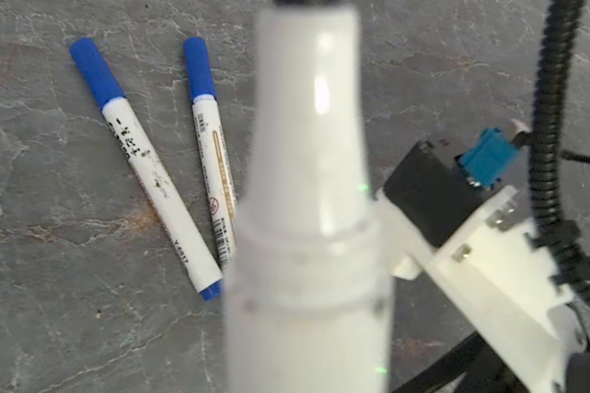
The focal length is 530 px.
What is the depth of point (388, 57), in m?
0.37
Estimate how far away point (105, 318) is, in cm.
23.6
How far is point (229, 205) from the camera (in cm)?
26.7
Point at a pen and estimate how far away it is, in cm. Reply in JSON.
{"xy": [119, 115], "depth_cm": 25.6}
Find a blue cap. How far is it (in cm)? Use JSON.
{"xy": [84, 50], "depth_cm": 26.2}
